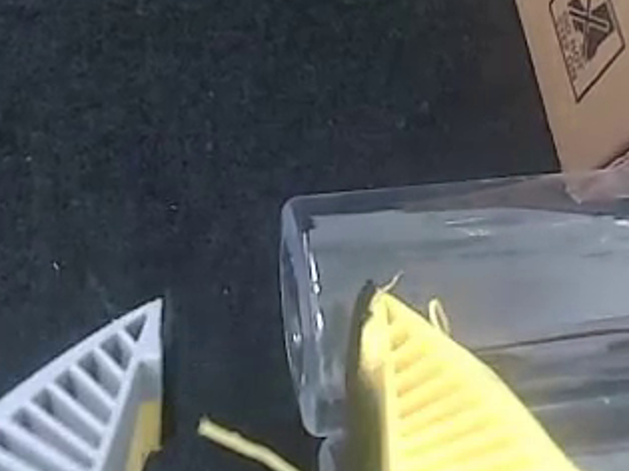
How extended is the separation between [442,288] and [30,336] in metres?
0.086

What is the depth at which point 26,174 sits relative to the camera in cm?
19.6

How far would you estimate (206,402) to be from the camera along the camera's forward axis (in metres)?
0.183

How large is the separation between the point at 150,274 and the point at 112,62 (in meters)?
0.052

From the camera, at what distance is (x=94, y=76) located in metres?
0.205

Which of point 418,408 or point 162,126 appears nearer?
point 418,408

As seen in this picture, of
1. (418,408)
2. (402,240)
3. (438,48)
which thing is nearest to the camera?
(418,408)

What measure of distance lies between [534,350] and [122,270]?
0.086m

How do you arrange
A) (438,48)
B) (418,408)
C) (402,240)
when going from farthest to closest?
(438,48) > (402,240) > (418,408)

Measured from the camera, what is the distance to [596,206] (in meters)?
0.163

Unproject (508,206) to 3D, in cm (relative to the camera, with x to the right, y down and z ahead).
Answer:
(3.4, -0.5, 15.9)

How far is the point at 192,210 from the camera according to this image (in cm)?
19.6

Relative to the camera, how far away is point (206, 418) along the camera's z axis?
7.16 inches

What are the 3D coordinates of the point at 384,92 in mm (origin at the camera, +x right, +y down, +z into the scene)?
(16, -33, 210)

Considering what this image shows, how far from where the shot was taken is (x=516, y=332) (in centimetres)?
15.3

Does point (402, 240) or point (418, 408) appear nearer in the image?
point (418, 408)

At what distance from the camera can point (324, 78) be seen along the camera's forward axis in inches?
8.25

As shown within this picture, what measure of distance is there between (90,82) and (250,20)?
4.0 cm

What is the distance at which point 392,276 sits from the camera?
5.94 inches

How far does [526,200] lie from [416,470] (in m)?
0.073

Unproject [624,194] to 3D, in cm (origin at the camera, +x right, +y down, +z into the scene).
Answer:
(5.6, -0.7, 16.7)
